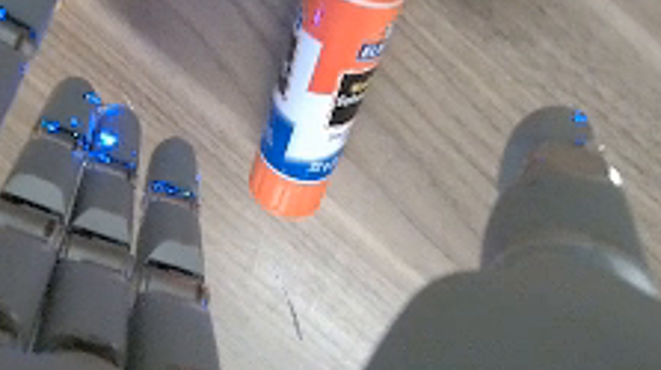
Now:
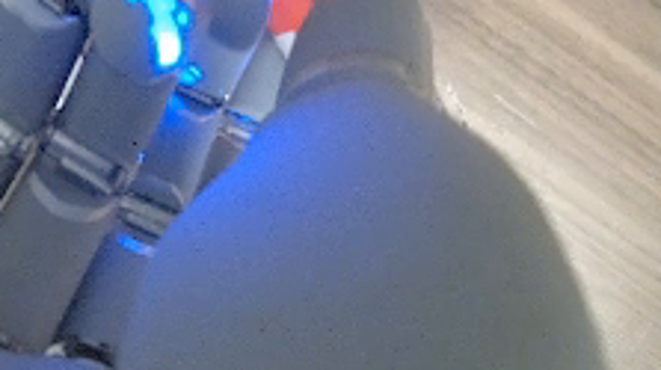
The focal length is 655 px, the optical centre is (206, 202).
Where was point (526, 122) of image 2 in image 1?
[337, 310]
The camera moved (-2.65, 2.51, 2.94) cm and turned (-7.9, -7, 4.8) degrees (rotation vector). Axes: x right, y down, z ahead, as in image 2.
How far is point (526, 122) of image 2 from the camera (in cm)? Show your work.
Same point in image 1: (337, 310)
Lens distortion: small, but non-square pixels can throw off triangulation
Estimated depth ≈ 23.8 cm
